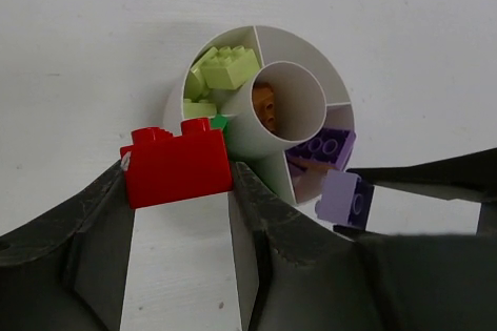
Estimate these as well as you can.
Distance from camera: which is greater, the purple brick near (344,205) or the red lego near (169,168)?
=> The purple brick
